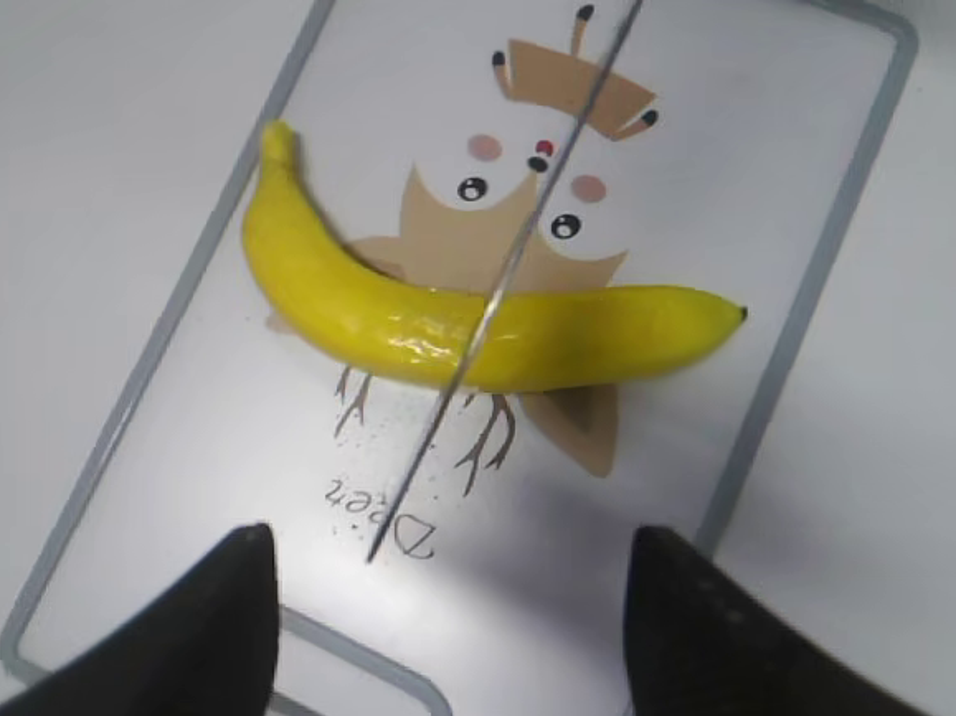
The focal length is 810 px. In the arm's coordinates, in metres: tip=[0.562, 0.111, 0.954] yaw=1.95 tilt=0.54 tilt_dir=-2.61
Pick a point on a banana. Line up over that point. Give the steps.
Banana: pixel (400, 322)
Where the gripper would land: (484, 547)
Offset right in the image ≈ -0.027 m
Offset up in the image ≈ 0.074 m
Image right, in the arm's axes = (cos(yaw), sin(yaw)) = (cos(1.95), sin(1.95)) = (-0.370, 0.929)
Image up, in the arm's axes = (-sin(yaw), cos(yaw)) = (-0.929, -0.370)
Move = offset right × image right + offset up × image up = -0.027 × (-0.370, 0.929) + 0.074 × (-0.929, -0.370) = (-0.059, -0.052) m
New position = tip + move = (0.562, 0.111) + (-0.059, -0.052) = (0.503, 0.059) m
Length of the move = √((-0.059)² + (-0.052)²) = 0.079 m
Lined up before the move (within 0.02 m)? 0.079 ≥ 0.02, so no
